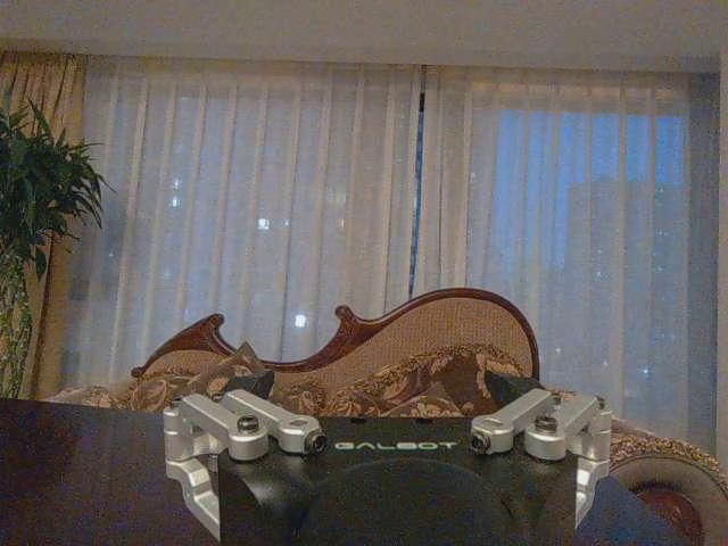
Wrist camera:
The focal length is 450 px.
Guess how far the spot at pixel (x=97, y=190) is from the lens. Measure in feet.
Answer: 7.3
Need depth of the spot at pixel (x=560, y=56) from the camera. Measure in feet.
Answer: 7.3
I want to know how far the spot at pixel (x=120, y=400) is from the camera. Measure in feet.
Answer: 5.4
